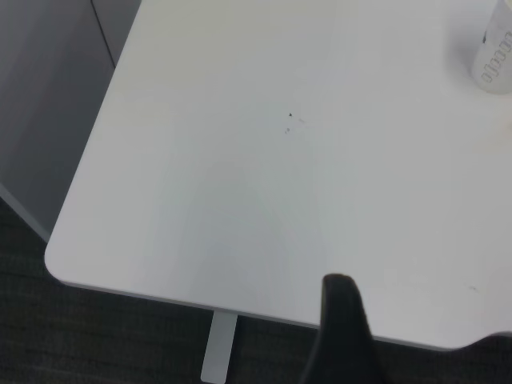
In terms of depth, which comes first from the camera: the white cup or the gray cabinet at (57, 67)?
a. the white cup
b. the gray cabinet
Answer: a. the white cup
